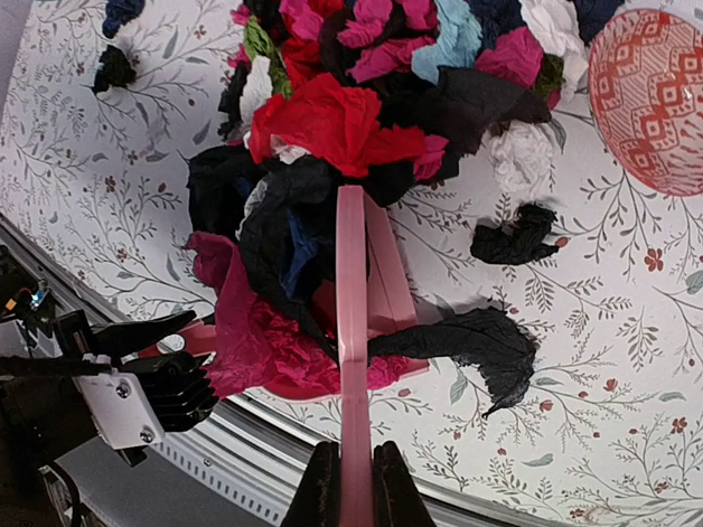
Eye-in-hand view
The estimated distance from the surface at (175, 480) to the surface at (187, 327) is 30.5 cm.
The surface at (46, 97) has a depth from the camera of 36.3 cm.
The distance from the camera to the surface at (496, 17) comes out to 20.2 cm.
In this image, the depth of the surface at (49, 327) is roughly 42.4 cm.
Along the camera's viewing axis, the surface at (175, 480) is 40.9 cm out.
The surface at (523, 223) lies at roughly 23.6 cm from the camera.
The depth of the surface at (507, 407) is 27.4 cm.
